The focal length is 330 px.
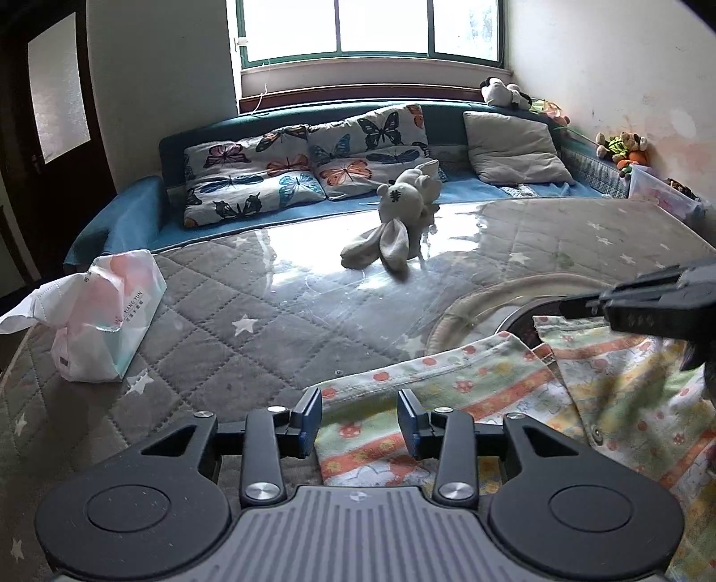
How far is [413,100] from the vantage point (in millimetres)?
1549

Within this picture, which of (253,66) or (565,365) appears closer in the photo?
(565,365)

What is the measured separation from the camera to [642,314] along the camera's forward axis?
13.6 cm

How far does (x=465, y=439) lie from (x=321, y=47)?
2.555 meters

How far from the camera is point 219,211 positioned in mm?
1188

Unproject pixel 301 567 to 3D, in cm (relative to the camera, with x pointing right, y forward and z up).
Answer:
(-1.0, 4.2, -4.1)

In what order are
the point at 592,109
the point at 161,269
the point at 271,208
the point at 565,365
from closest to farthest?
1. the point at 565,365
2. the point at 161,269
3. the point at 271,208
4. the point at 592,109

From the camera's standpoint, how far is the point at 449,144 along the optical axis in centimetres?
156.2

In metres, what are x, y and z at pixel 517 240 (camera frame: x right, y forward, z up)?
(0.186, 0.357, 0.086)

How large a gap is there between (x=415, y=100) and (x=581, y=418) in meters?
1.787

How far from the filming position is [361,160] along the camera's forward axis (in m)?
1.384

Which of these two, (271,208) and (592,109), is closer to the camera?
(271,208)

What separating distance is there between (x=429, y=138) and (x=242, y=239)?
149.0 cm

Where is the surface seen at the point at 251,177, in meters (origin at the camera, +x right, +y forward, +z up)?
(-0.465, 1.281, 0.581)

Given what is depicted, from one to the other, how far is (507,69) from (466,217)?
8.792ft

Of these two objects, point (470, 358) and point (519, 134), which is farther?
point (519, 134)

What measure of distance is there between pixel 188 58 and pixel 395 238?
1.648 meters

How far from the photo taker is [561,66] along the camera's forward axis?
1477 mm

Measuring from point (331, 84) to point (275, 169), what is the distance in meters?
1.009

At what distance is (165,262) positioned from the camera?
35.0 centimetres

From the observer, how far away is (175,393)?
0.684 ft

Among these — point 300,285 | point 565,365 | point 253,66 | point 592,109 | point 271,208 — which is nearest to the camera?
point 565,365

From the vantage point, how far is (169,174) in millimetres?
1307
